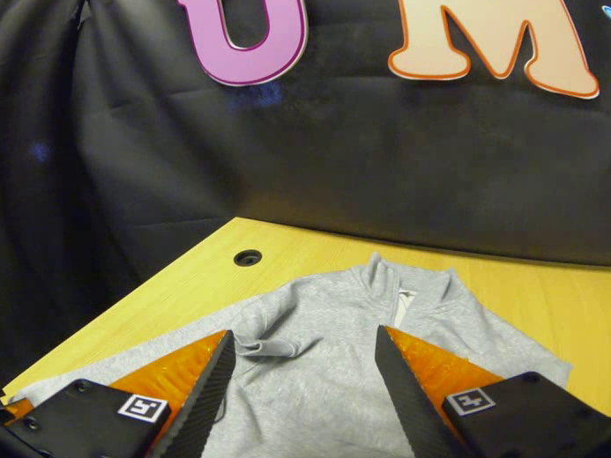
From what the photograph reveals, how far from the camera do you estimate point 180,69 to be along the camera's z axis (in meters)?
0.475

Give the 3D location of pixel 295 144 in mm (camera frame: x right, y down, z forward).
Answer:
(-18, -176, 504)

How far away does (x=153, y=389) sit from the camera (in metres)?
0.081

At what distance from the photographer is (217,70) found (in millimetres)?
451

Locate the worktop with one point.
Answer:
(575, 306)

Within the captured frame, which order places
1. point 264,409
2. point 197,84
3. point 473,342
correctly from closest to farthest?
1. point 264,409
2. point 473,342
3. point 197,84

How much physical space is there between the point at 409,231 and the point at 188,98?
55.7 cm

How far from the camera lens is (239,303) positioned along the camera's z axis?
1.248 feet

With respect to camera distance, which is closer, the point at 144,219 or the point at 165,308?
the point at 165,308

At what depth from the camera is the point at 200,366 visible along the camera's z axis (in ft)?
0.347

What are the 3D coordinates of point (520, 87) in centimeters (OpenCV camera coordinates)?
(36.6, -26.4, 31.5)

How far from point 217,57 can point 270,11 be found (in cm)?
15.6

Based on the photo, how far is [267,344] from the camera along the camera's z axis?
267mm

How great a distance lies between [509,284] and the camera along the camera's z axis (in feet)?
1.253

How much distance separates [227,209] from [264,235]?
0.497ft

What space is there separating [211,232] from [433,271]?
54.1 cm

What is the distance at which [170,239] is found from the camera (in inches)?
29.23

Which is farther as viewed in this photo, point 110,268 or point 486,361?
point 110,268
